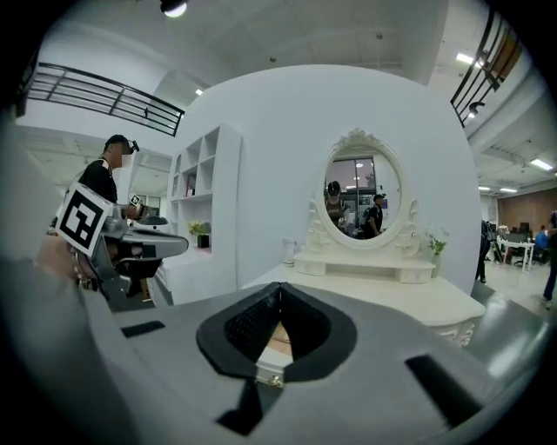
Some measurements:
What is the depth value of pixel (252, 268)? 1033 millimetres, roughly.
What is the depth value of pixel (341, 204)? 741 millimetres, roughly.
What is the depth value of pixel (301, 210)? 863 millimetres, roughly.
What is the depth value of pixel (327, 130)? 776 millimetres, roughly.
What is the depth value of pixel (370, 142)? 623 millimetres, roughly.
What is the depth value of pixel (268, 106)? 1014 millimetres, roughly.
